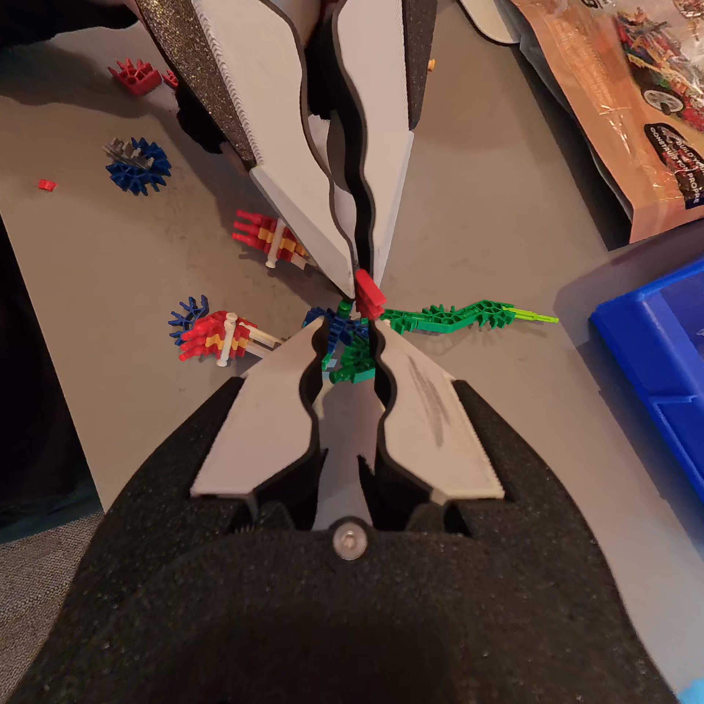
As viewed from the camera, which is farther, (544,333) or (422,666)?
(544,333)

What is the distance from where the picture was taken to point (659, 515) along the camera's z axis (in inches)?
7.71

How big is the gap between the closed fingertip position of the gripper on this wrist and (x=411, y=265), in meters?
0.084

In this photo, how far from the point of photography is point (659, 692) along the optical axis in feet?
0.131

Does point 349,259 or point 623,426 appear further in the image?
point 623,426

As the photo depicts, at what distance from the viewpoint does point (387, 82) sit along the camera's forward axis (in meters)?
0.103

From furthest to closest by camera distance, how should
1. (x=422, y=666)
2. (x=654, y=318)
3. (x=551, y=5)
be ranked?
(x=551, y=5), (x=654, y=318), (x=422, y=666)

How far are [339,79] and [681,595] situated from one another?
34.1cm

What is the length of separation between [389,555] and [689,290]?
0.303 m

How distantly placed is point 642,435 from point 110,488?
13.55 inches

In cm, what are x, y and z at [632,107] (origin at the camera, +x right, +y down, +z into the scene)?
(20.6, -18.0, 21.7)

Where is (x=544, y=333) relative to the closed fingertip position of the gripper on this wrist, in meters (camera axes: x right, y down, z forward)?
(0.136, 0.001, 0.057)

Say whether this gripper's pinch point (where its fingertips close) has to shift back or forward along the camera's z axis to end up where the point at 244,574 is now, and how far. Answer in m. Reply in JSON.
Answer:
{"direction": "back", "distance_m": 0.105}

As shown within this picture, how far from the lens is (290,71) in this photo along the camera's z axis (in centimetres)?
9.2

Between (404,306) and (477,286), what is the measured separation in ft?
0.180

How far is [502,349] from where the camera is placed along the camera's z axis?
20.5cm

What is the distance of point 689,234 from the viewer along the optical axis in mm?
228

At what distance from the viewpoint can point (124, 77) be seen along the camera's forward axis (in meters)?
0.209

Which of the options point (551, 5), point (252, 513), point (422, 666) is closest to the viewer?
point (422, 666)

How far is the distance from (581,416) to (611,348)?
5.2 cm

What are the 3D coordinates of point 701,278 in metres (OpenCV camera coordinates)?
(0.258, -0.054, 0.218)

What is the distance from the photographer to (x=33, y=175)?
7.76 inches

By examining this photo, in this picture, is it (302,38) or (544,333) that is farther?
(544,333)

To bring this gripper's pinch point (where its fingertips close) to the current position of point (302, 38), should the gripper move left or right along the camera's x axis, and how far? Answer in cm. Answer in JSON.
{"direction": "left", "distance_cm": 1.9}

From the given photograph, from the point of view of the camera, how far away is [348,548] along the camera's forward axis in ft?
0.173

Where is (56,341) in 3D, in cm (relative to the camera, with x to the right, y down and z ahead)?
(-18.4, -0.6, 18.4)

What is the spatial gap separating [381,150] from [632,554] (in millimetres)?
280
